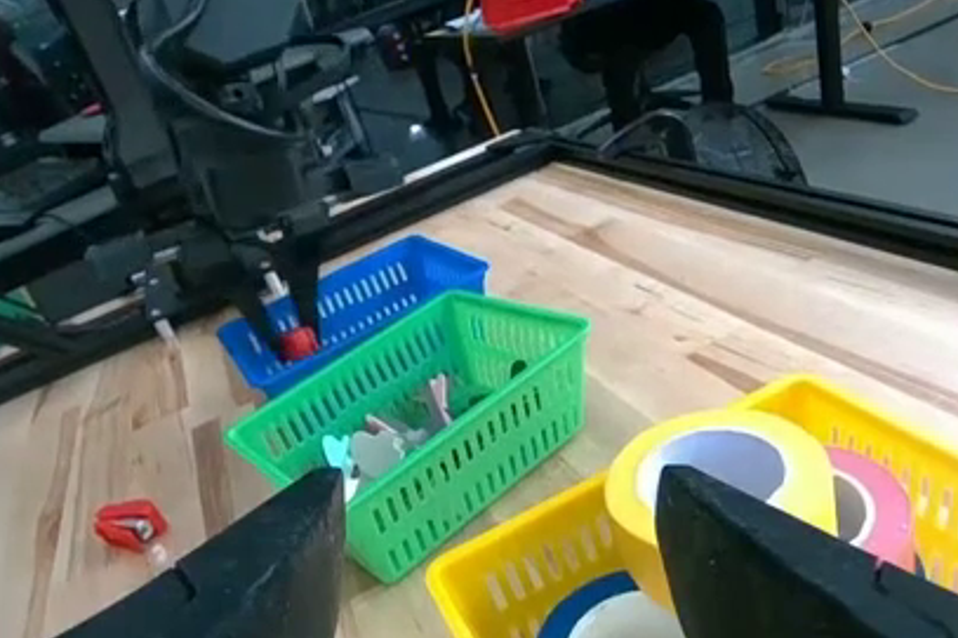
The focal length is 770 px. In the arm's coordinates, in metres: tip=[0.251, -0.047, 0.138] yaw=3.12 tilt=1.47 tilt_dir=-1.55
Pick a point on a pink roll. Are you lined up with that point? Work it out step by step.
Pink roll: at (874, 507)
Going straight down, the gripper lands: below the image
Gap right in the image ≈ 0.084 m
Gap up in the image ≈ 0.086 m
Image right, in the arm's axes = (cos(yaw), sin(yaw)) = (cos(3.12), sin(3.12)) = (-1.000, 0.022)
Image up, in the arm's axes = (-sin(yaw), cos(yaw)) = (-0.022, -1.000)
Move = gap right × image right + gap up × image up = 0.084 × (-1.000, 0.022) + 0.086 × (-0.022, -1.000) = (-0.086, -0.084) m
Target = tip + move = (0.251, -0.047) + (-0.086, -0.084) = (0.165, -0.131) m
Distance to move = √((-0.086)² + (-0.084)²) = 0.120 m
Lined up (within 0.02 m)? 0.120 ≥ 0.02, so no
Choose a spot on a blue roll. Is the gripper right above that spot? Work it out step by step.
Blue roll: at (606, 627)
Going straight down, the gripper lands: below the image
Gap right in the image ≈ 0.002 m
Gap up in the image ≈ 0.070 m
Image right, in the arm's axes = (cos(yaw), sin(yaw)) = (cos(3.12), sin(3.12)) = (-1.000, 0.022)
Image up, in the arm's axes = (-sin(yaw), cos(yaw)) = (-0.022, -1.000)
Move = gap right × image right + gap up × image up = 0.002 × (-1.000, 0.022) + 0.070 × (-0.022, -1.000) = (-0.004, -0.070) m
Target = tip + move = (0.251, -0.047) + (-0.004, -0.070) = (0.247, -0.117) m
Distance to move = √((-0.004)² + (-0.070)²) = 0.070 m
Lined up (within 0.02 m)? 0.070 ≥ 0.02, so no
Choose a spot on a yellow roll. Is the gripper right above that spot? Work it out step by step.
Yellow roll: at (747, 448)
Going straight down, the gripper lands: below the image
Gap right in the image ≈ 0.056 m
Gap up in the image ≈ 0.100 m
Image right, in the arm's axes = (cos(yaw), sin(yaw)) = (cos(3.12), sin(3.12)) = (-1.000, 0.022)
Image up, in the arm's axes = (-sin(yaw), cos(yaw)) = (-0.022, -1.000)
Move = gap right × image right + gap up × image up = 0.056 × (-1.000, 0.022) + 0.100 × (-0.022, -1.000) = (-0.058, -0.099) m
Target = tip + move = (0.251, -0.047) + (-0.058, -0.099) = (0.193, -0.146) m
Distance to move = √((-0.058)² + (-0.099)²) = 0.115 m
Lined up (within 0.02 m)? 0.115 ≥ 0.02, so no
